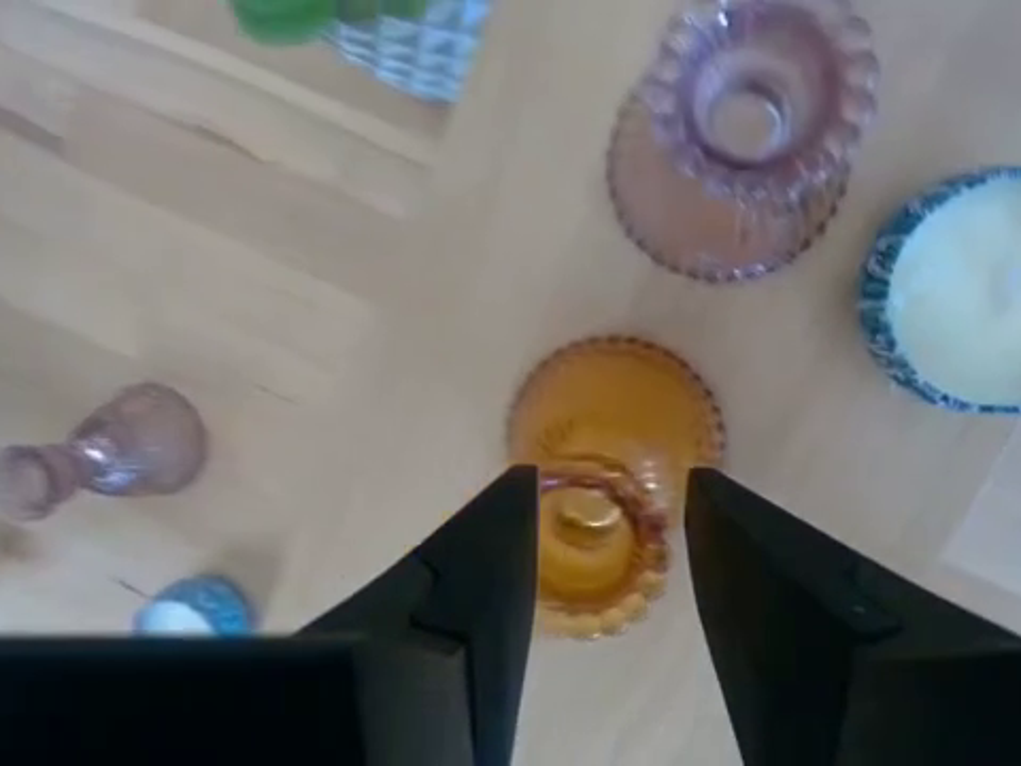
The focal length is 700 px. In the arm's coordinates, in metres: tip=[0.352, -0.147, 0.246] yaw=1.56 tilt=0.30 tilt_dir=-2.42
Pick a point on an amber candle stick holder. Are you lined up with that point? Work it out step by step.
Amber candle stick holder: pixel (615, 418)
Going straight down, the gripper lands at: (659, 399)
Error right in the picture ≈ -0.013 m
Error up in the picture ≈ -0.005 m
Picture right, in the arm's axes = (cos(yaw), sin(yaw)) = (cos(1.56), sin(1.56)) = (0.011, 1.000)
Picture up, in the arm's axes = (-sin(yaw), cos(yaw)) = (-1.000, 0.011)
Move = error right × picture right + error up × picture up = -0.013 × (0.011, 1.000) + (-0.005) × (-1.000, 0.011) = (0.005, -0.013) m
New position = tip + move = (0.352, -0.147) + (0.005, -0.013) = (0.357, -0.160) m
Length of the move = √(0.005² + (-0.013)²) = 0.014 m
Lined up (within 0.02 m)? 0.014 < 0.02, so yes
